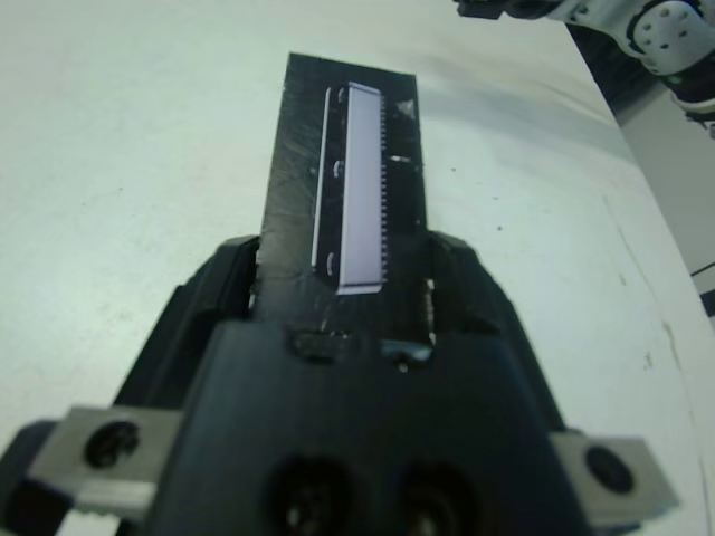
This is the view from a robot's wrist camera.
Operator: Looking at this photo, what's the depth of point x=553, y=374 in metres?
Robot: 0.165
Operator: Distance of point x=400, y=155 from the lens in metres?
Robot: 0.139
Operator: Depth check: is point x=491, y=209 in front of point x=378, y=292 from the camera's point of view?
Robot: No
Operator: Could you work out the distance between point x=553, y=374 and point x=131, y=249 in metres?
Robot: 0.213
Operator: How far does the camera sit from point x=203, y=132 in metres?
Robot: 0.202
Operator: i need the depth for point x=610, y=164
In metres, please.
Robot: 0.283
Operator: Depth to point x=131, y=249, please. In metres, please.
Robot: 0.151
